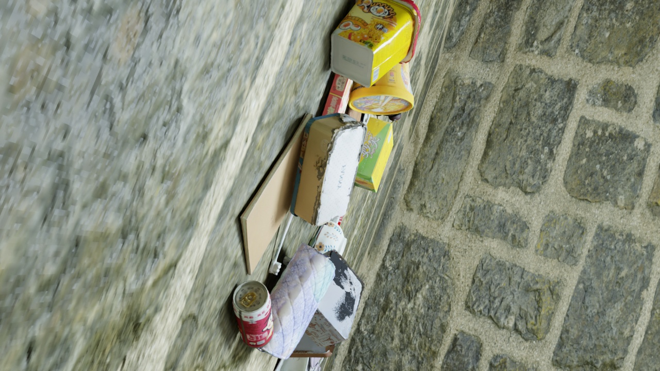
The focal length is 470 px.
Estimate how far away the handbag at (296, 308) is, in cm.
84.8
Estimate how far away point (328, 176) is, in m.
0.70
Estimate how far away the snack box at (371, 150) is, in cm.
128.9
